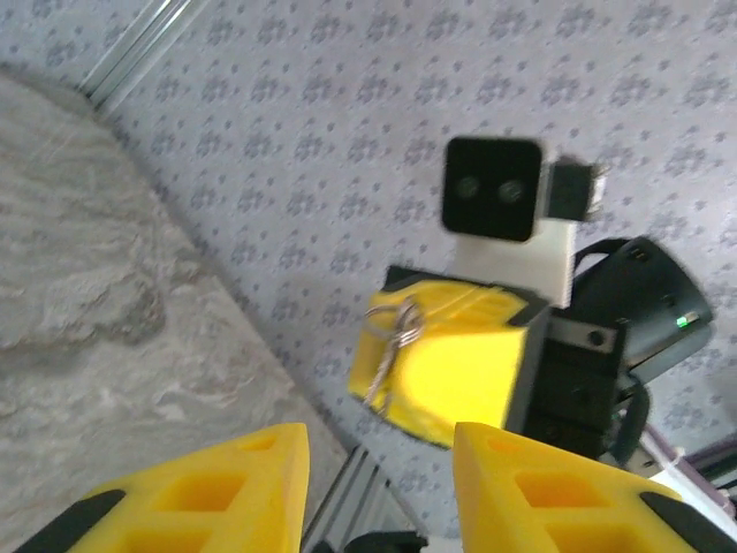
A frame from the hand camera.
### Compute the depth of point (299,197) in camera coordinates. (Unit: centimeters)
Approximately 69.3 cm.

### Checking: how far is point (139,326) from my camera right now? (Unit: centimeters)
Approximately 51.4 cm.

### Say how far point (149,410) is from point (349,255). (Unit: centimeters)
Approximately 34.4 cm.

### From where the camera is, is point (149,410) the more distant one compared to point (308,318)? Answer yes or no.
No.

